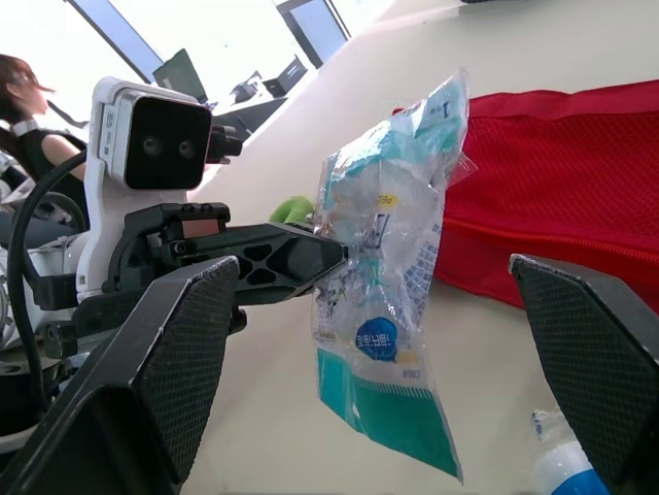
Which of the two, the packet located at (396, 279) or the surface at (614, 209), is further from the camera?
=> surface at (614, 209)
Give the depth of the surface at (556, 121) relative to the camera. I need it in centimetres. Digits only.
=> 28.4
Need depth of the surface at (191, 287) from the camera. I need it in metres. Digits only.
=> 0.074
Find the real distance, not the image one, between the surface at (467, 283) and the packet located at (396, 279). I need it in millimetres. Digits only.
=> 144
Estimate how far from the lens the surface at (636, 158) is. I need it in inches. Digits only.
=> 9.2
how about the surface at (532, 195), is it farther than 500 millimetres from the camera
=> Nope.
